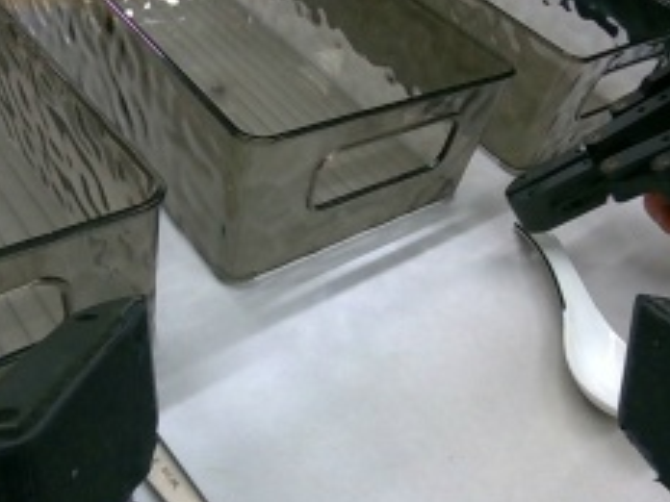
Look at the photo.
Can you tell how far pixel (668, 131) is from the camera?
0.285 m.
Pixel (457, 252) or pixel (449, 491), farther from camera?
Pixel (457, 252).
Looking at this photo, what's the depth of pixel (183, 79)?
0.233 m.
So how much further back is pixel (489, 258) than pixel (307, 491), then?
0.106 m.
